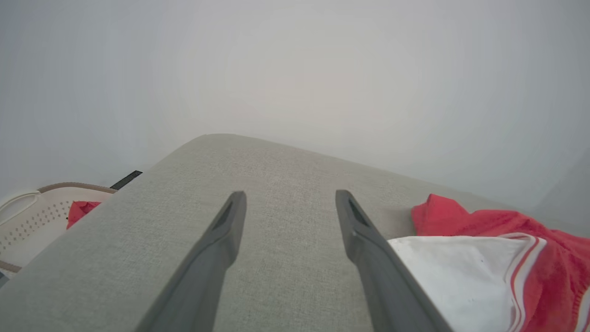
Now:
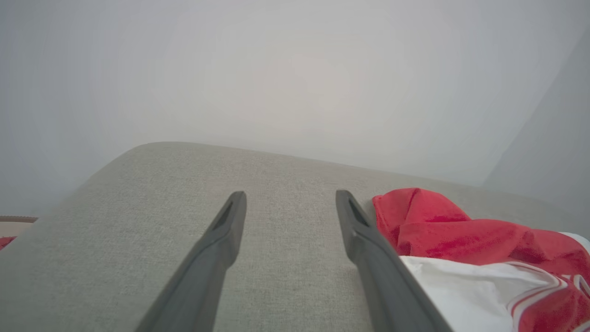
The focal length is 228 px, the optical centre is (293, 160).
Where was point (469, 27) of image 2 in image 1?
[536, 43]
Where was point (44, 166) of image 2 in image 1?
[117, 144]
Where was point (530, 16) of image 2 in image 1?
out of view
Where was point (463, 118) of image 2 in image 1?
[520, 137]
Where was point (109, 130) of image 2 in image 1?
[175, 118]
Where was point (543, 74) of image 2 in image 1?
out of view
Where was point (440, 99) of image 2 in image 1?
[497, 115]
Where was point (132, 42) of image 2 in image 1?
[205, 42]
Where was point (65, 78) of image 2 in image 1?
[144, 70]
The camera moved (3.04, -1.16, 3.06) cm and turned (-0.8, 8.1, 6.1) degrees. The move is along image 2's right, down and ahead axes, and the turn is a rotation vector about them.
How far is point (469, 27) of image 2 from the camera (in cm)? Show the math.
Same point in image 1: (536, 43)
Lens distortion: too large to triangulate
Depth ≈ 51.0 cm
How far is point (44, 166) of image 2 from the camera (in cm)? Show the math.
Same point in image 1: (117, 144)
Lens distortion: too large to triangulate
Depth ≈ 62.4 cm
